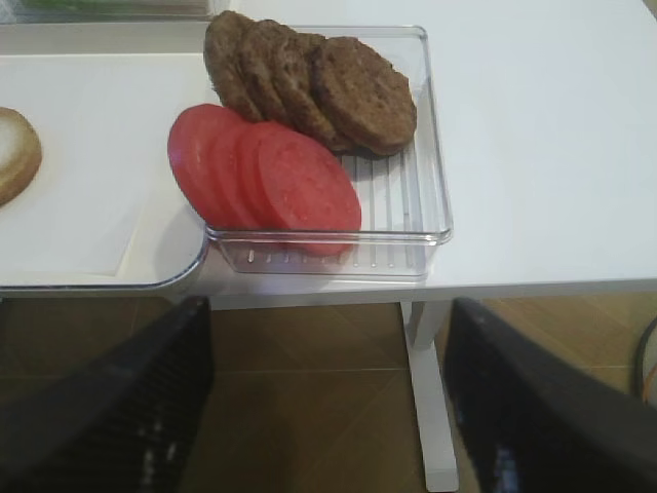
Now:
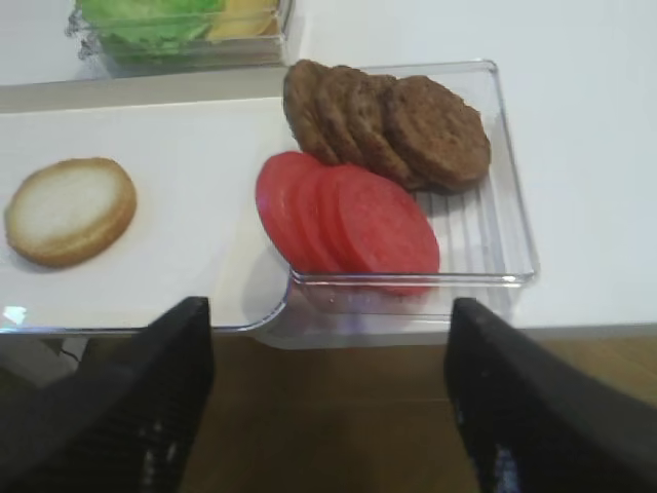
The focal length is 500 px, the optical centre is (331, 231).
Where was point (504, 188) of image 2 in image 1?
[427, 155]
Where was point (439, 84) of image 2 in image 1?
[369, 47]
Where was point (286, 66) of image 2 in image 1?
[211, 18]
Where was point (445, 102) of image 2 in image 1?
[374, 65]
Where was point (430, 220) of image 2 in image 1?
[354, 183]
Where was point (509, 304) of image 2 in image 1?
[425, 262]
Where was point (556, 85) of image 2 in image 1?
[482, 59]
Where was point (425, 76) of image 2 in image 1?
[355, 38]
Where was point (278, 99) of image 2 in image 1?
[200, 54]
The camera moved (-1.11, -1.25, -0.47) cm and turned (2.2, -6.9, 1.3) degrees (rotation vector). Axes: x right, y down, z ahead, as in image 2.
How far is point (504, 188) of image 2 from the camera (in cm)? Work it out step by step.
In image 1: (427, 155)
Lens distortion: small
Without the rotation = (427, 155) rotated by (-2.2, 6.9, -1.3) degrees = (489, 170)
Shift in y = 170 − 188 = -18 px
Pixels from centre = 170 − 231 = -61 px
Depth = (focal length × move down − pixels from centre × move ahead) ÷ shift = (500 × (-1.25) − (-61) × (-0.47)) ÷ (-18) = (-625 − 28.67) ÷ (-18) = -653.67 ÷ (-18) = 36.3 cm
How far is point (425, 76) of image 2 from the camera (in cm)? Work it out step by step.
In image 1: (355, 38)
Lens distortion: small
Without the rotation = (355, 38) rotated by (-2.2, 6.9, -1.3) degrees = (411, 56)
Shift in y = 56 − 76 = -20 px
Pixels from centre = 56 − 231 = -175 px
Depth = (focal length × move down − pixels from centre × move ahead) ÷ shift = (500 × (-1.25) − (-175) × (-0.47)) ÷ (-20) = (-625 − 82.25) ÷ (-20) = -707.25 ÷ (-20) = 35.4 cm
